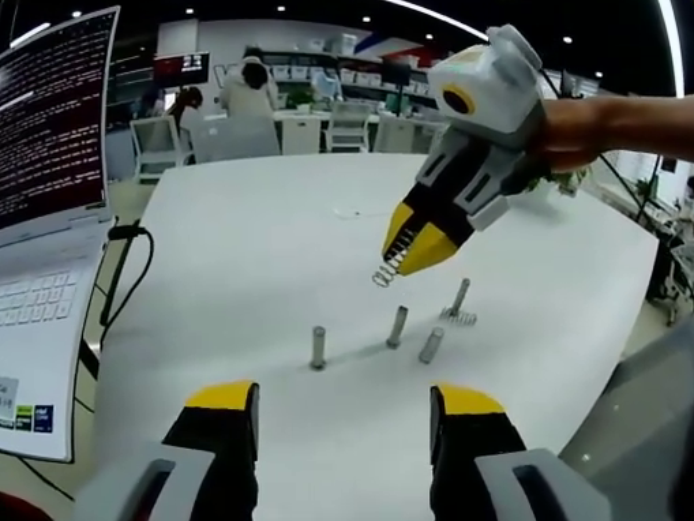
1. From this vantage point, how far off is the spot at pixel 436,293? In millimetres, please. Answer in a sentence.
The spot at pixel 436,293 sits 425mm from the camera.
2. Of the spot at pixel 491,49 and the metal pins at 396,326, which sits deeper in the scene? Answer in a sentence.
Between the spot at pixel 491,49 and the metal pins at 396,326, the greater distance from the camera belongs to the metal pins at 396,326.
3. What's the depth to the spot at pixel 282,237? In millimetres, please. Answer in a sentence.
In camera coordinates, the spot at pixel 282,237 has a depth of 528mm.
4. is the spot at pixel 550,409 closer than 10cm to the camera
No
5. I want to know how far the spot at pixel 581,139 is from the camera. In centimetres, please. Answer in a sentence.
Relative to the camera, the spot at pixel 581,139 sits at a depth of 16.1cm.
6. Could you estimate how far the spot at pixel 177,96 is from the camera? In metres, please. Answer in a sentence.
In this image, the depth of the spot at pixel 177,96 is roughly 1.887m.
